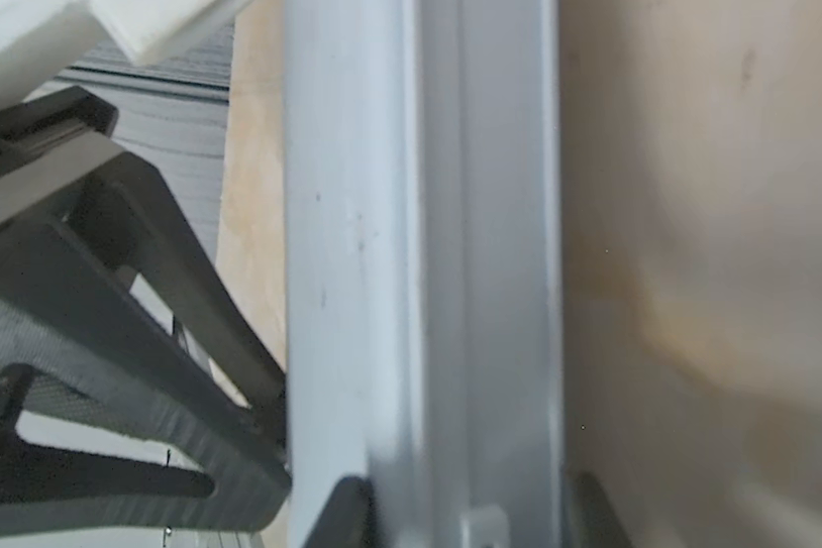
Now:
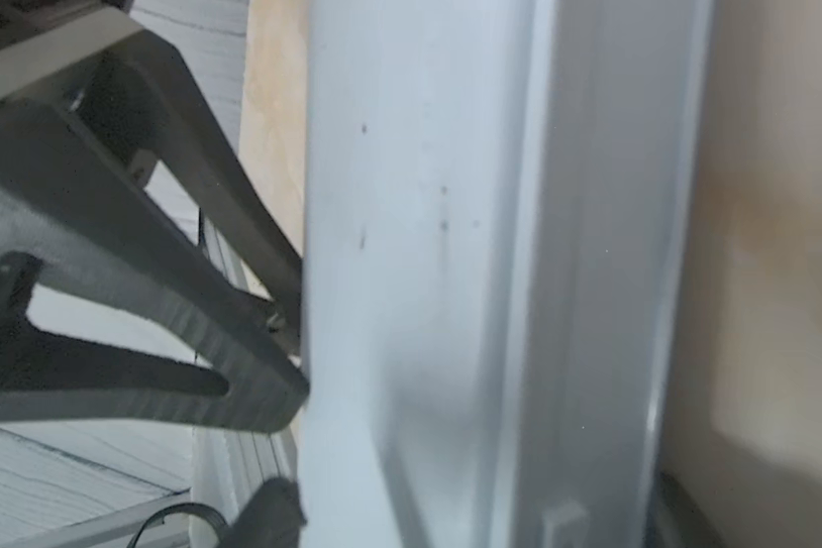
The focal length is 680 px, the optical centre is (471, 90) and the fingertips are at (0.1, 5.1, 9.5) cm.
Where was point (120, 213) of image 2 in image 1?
[114, 321]
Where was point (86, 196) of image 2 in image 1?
[83, 306]
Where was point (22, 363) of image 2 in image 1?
[9, 480]
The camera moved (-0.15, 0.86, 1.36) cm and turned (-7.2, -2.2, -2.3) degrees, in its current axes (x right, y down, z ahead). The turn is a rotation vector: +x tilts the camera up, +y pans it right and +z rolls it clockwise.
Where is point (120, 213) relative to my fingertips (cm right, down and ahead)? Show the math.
In image 1: (114, 321)
Lens distortion: small, but non-square pixels can throw off triangulation
Depth: about 12.5 cm
Right of the camera: about -6.5 cm
Down from the camera: about 2.1 cm
From the fingertips = (right, down, depth) - fingertips = (-6.5, 2.1, 12.5) - (0.1, 5.1, 9.5) = (-6.6, -3.0, 3.0) cm
Between the fingers? no
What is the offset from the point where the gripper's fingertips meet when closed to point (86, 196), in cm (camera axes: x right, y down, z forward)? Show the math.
In image 1: (83, 306)
Lens distortion: small, but non-square pixels can throw off triangulation
Depth: about 12.2 cm
Right of the camera = (x - centre x) * depth / focal length = (86 - 471) * 12.2 / 680 = -6.9 cm
Down from the camera = (y - centre y) * depth / focal length = (196 - 90) * 12.2 / 680 = 1.9 cm
From the fingertips = (right, down, depth) - fingertips = (-6.9, 1.9, 12.2) - (0.1, 5.1, 9.5) = (-7.0, -3.2, 2.7) cm
Between the fingers? no
